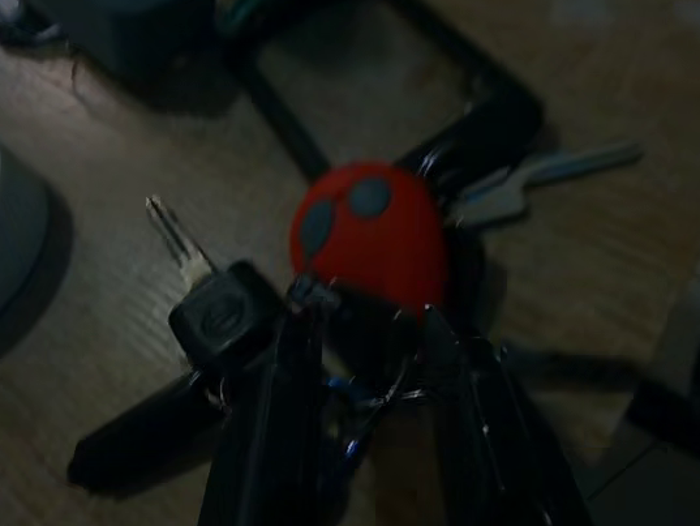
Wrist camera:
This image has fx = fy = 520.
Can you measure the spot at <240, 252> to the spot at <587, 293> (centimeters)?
9.9 cm.
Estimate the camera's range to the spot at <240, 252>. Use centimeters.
16.1 cm.
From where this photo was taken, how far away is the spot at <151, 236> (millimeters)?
170 mm.
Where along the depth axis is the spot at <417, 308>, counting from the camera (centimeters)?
12.1 cm.
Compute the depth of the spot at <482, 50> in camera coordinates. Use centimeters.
17.1 cm.
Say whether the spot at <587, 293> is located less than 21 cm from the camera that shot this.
Yes.
